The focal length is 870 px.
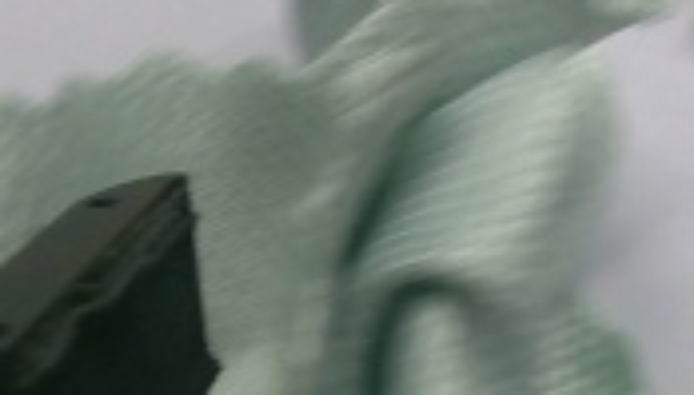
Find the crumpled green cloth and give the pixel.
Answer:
(428,361)

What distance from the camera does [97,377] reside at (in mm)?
80

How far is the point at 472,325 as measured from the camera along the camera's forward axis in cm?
11.3

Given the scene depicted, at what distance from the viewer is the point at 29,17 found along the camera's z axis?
0.614 feet

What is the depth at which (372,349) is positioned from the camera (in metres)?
0.118

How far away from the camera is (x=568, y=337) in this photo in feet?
0.428

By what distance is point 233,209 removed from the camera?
0.142 m

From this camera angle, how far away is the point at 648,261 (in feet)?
0.517

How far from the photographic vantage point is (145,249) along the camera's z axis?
0.090 metres
